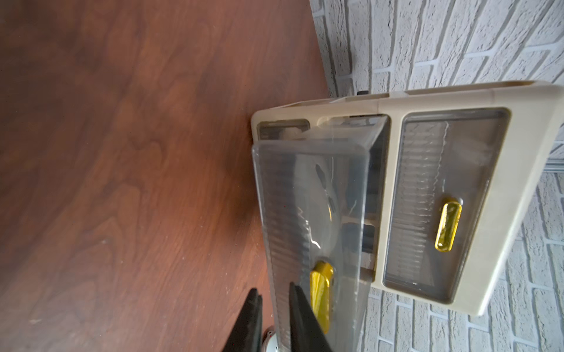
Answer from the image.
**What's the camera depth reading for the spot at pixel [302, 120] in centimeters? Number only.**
20.8

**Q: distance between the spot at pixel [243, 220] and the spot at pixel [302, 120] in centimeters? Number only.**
13.3

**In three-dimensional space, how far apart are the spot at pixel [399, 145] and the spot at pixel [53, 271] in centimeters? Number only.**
25.4

